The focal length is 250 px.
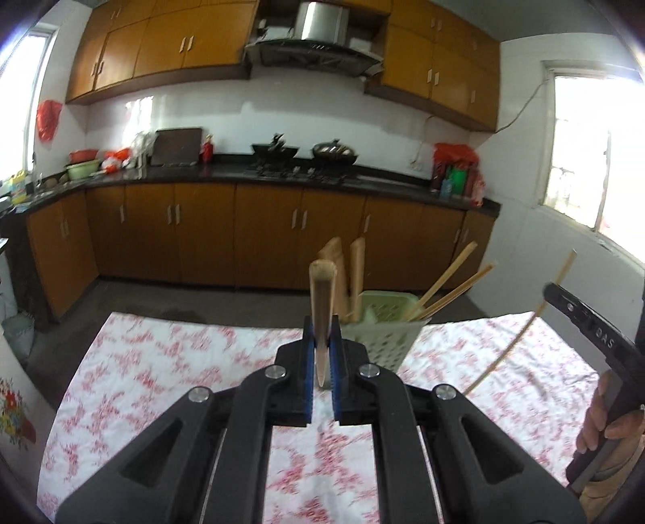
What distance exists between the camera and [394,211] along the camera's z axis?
1472 millimetres

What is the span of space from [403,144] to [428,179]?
39.6 cm

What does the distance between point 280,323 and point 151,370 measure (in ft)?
3.586

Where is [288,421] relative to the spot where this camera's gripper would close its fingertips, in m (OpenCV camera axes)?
(-0.010, 0.015, -0.065)

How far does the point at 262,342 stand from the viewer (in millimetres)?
412

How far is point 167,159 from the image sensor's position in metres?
1.496

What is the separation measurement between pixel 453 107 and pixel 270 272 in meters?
1.781

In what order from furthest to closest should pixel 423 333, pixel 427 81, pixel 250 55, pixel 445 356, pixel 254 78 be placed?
pixel 254 78, pixel 427 81, pixel 250 55, pixel 423 333, pixel 445 356

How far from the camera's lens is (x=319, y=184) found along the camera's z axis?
4.363ft

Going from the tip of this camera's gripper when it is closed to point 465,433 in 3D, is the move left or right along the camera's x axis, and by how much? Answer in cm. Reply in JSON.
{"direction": "right", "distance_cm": 4.1}

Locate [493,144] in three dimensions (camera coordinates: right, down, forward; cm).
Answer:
(147.9, -101.5, 156.5)

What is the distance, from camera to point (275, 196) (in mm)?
1321

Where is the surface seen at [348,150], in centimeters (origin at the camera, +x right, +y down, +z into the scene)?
(17.3, -71.6, 146.3)

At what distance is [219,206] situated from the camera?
1.287 metres

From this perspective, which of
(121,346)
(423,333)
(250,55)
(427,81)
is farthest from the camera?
(427,81)

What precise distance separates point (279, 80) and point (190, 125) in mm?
756

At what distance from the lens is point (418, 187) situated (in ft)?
6.202

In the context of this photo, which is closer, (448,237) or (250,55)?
(250,55)

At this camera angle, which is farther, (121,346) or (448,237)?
(448,237)

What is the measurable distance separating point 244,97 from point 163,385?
74.11 inches

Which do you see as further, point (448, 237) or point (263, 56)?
point (448, 237)

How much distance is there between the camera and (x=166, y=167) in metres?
1.455

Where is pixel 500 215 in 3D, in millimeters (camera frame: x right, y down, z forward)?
(1441, -380, 1583)

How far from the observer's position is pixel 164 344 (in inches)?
13.79

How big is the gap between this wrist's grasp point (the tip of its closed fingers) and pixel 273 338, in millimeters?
322

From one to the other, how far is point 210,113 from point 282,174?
34.15 inches

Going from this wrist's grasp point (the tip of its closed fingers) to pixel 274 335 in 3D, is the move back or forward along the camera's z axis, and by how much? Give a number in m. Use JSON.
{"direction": "forward", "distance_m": 0.300}
